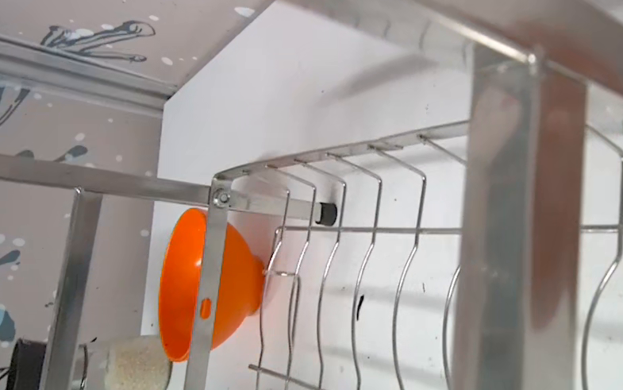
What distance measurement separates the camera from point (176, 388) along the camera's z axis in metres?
0.641

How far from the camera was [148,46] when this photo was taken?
778 mm

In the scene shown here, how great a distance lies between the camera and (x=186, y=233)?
1.684ft

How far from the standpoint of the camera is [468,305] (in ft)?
0.216

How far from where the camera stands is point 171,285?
0.525 meters

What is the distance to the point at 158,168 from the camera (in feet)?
2.923

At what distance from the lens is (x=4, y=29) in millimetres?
782

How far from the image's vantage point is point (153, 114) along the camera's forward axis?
896 millimetres
